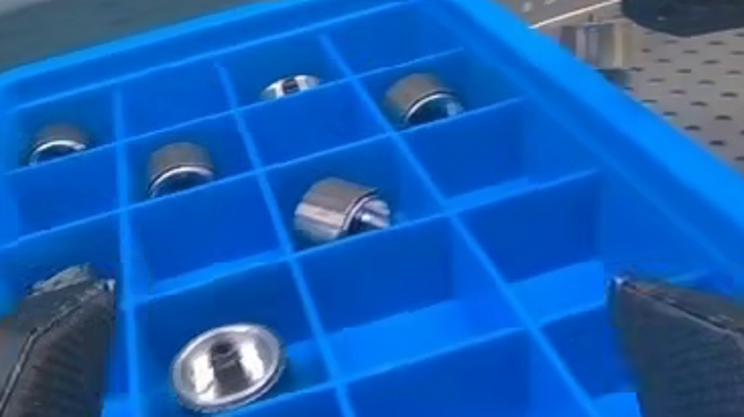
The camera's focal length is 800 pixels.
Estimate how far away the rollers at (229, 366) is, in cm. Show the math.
Actual size ≈ 3.4 cm
Edge pixels: (171, 380), (284, 354)
Apparent size = √((284 - 171)² + (380 - 354)²) = 116 px
Depth = focal length · actual size / apparent size = 800 · 3.4 / 116 = 23.4 cm
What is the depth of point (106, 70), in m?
0.382
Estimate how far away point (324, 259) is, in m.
0.247
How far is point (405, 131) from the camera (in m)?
0.294
